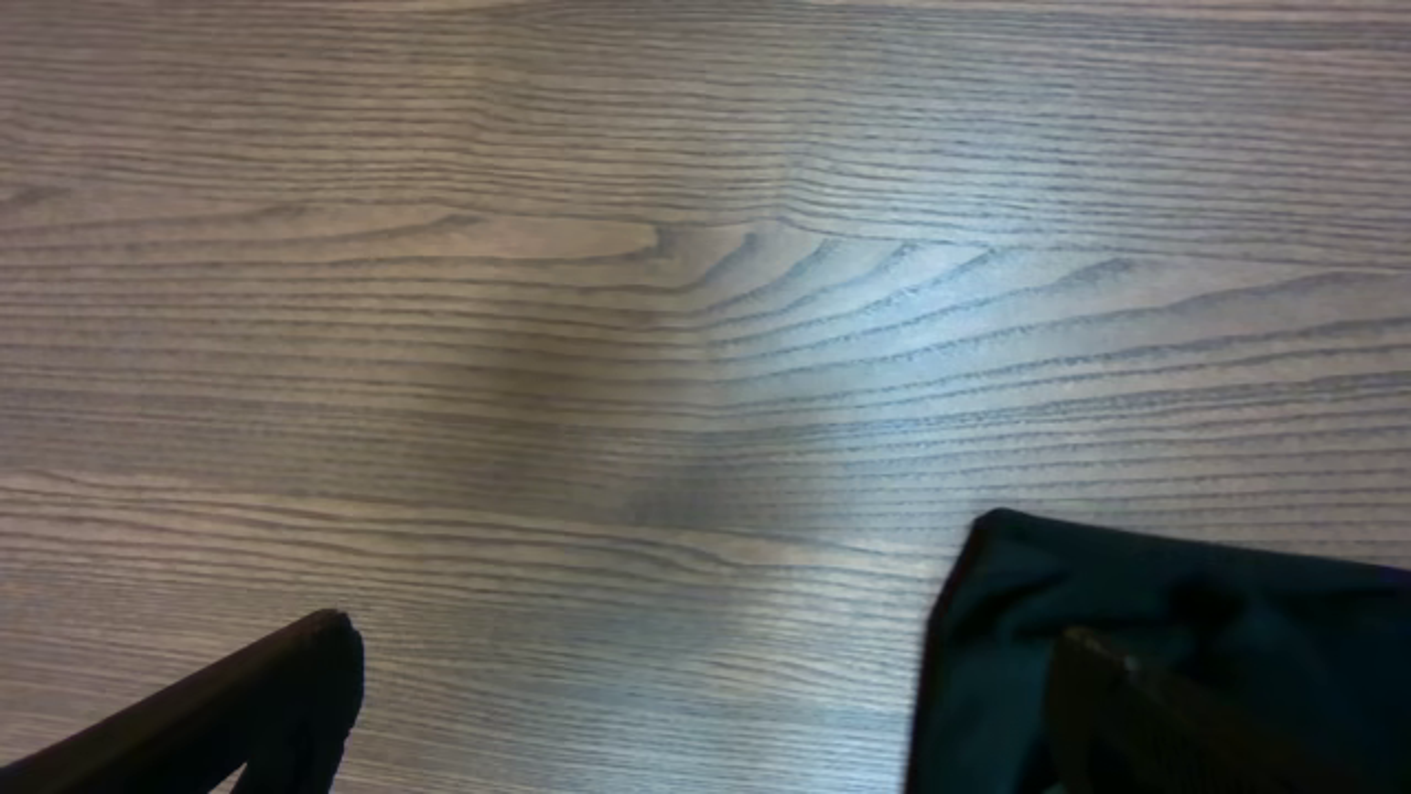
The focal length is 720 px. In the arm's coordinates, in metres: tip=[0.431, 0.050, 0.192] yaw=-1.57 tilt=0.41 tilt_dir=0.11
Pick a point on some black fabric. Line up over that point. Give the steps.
Black fabric: pixel (1282, 627)
Spot straight below the gripper: (728, 457)
Error right in the picture ≈ 0.220 m
Error up in the picture ≈ -0.064 m
Picture right, in the arm's axes = (cos(yaw), sin(yaw)) = (cos(-1.57), sin(-1.57)) = (0.001, -1.000)
Picture up, in the arm's axes = (-sin(yaw), cos(yaw)) = (1.000, 0.001)
Move = error right * picture right + error up * picture up = 0.220 * (0.001, -1.000) + (-0.064) * (1.000, 0.001) = (-0.064, -0.220) m
New position = tip + move = (0.431, 0.050) + (-0.064, -0.220) = (0.367, -0.170) m
Length of the move = sqrt((-0.064)^2 + (-0.220)^2) = 0.229 m
Lined up to begin with (within 0.02 m)? 0.229 >= 0.02, so no
